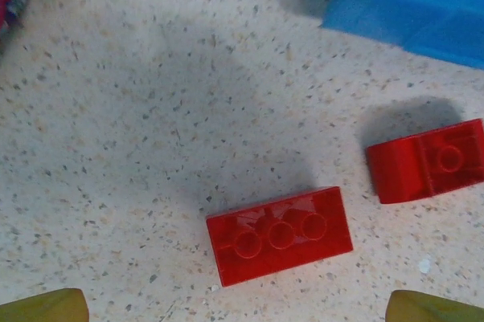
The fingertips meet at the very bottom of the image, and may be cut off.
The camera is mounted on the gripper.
Could you tell me how far to the left or right the long red lego near (276, 236) is from the fingers in cm? Round it. Number only. Use signs: + is right.

2

How deep is the long red lego near (276, 236) relative to the fingertips, in the gripper's pointing direction in cm? Round it. Number only.

5

Project the fingertip-to-glossy blue plastic bin near (445, 30) vector onto the approach axis: how long is it in cm? Round it. Number only.

9

Where is the glossy blue plastic bin near (445, 30) left-right relative to the gripper fingers, and how far in cm? Round it. Number only. Use signs: + is right.

9

